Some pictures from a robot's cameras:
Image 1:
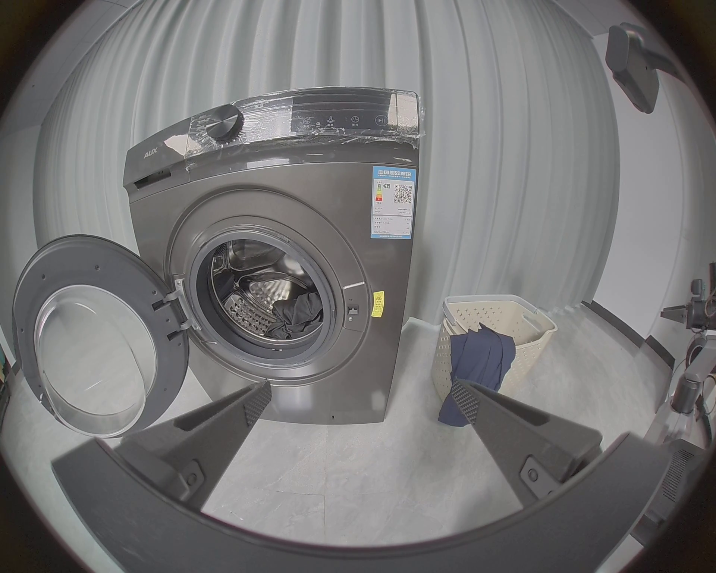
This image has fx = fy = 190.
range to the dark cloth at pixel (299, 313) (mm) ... 575
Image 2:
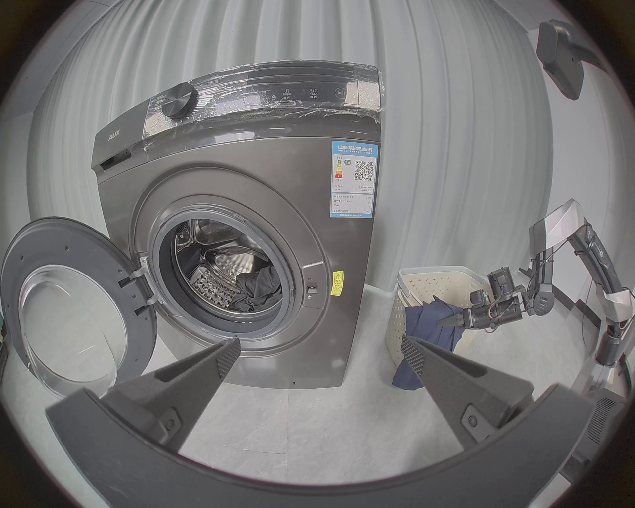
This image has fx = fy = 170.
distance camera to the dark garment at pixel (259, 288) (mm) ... 525
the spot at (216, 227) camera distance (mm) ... 567
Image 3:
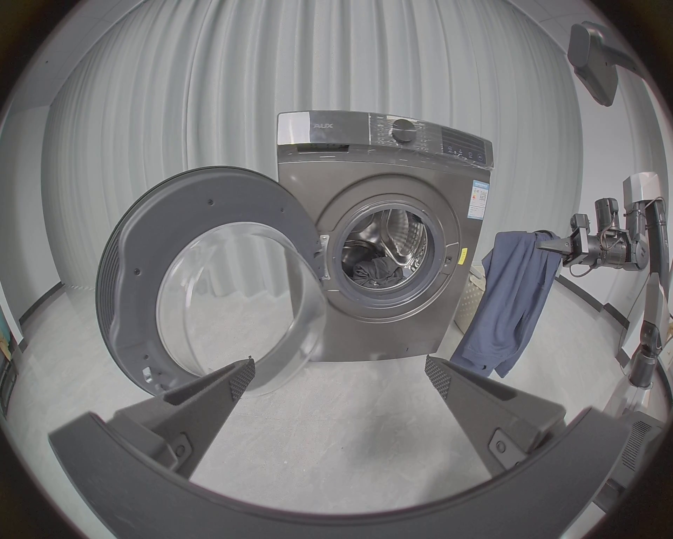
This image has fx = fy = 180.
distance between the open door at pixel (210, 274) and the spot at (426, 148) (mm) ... 512
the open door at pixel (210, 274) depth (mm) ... 216
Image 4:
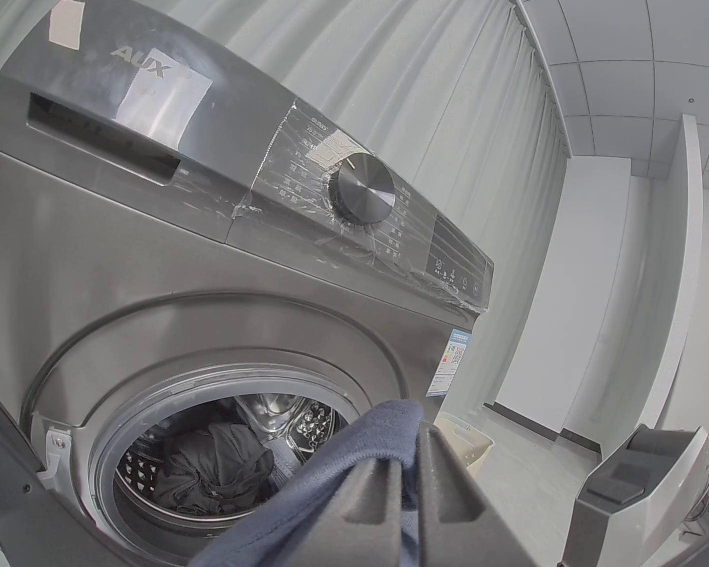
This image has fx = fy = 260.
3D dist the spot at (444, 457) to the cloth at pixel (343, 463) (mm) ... 28
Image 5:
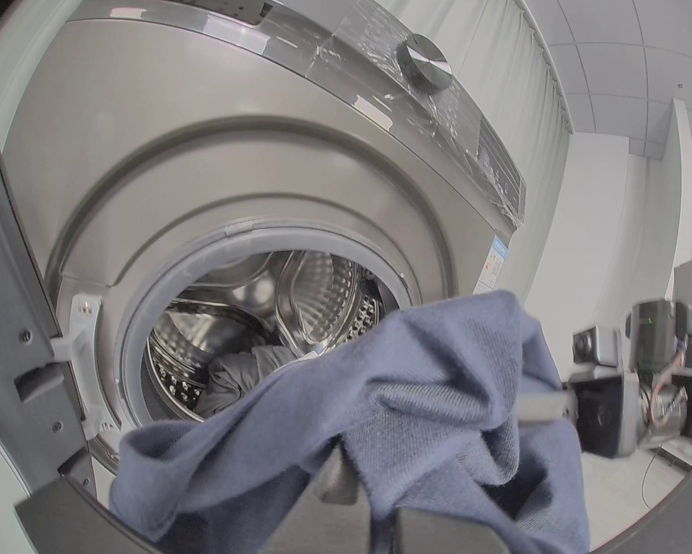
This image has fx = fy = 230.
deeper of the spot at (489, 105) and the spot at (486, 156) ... spot at (489, 105)
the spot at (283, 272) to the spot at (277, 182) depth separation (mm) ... 300
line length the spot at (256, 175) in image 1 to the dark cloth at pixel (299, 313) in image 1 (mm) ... 414
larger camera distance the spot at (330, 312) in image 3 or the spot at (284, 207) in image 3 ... spot at (330, 312) in image 3
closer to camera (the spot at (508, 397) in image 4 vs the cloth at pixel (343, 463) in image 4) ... cloth at pixel (343, 463) in image 4
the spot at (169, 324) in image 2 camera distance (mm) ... 354
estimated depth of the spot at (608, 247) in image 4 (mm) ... 1674
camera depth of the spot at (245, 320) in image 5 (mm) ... 462
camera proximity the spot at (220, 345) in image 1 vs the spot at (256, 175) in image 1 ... spot at (256, 175) in image 1
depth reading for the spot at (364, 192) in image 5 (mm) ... 194
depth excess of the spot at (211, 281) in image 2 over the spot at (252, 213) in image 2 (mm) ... 335
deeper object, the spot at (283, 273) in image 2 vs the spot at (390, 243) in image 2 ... spot at (390, 243) in image 2
